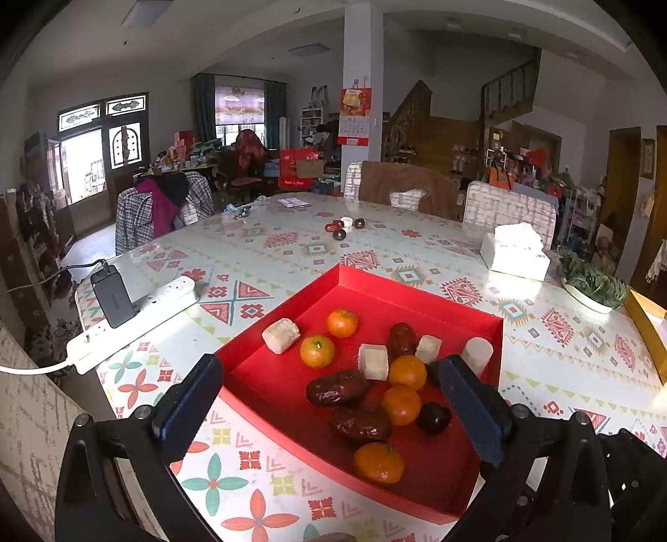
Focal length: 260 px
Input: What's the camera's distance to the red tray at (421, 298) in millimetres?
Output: 305 millimeters
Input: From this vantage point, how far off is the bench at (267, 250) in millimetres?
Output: 481 millimeters
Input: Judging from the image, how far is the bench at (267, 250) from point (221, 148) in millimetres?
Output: 3585 millimeters
